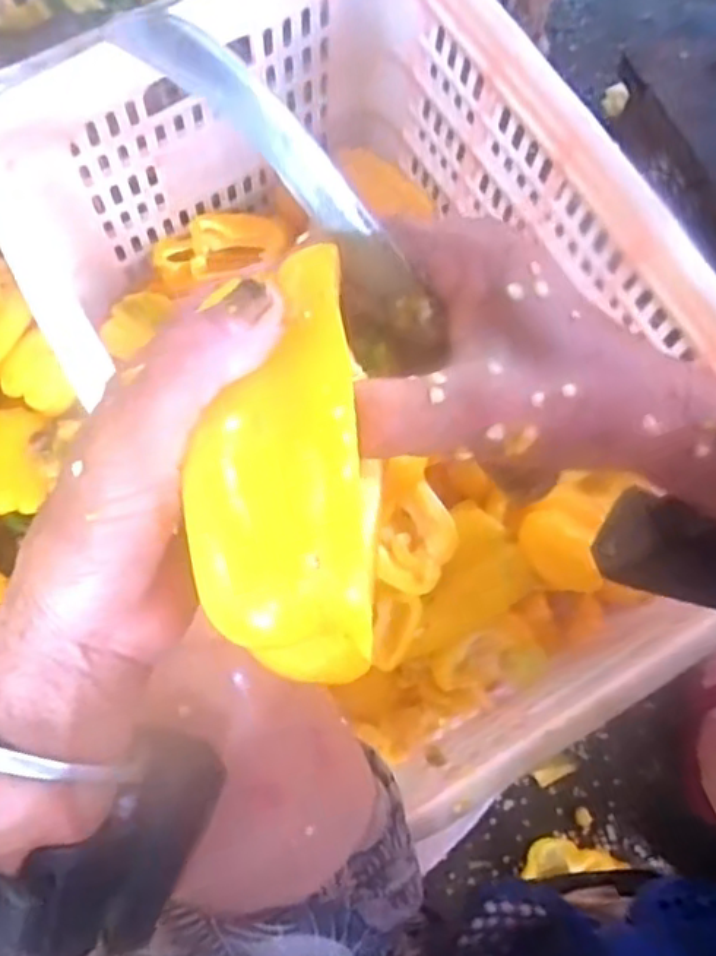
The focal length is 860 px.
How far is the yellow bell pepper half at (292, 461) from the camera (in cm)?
23.1
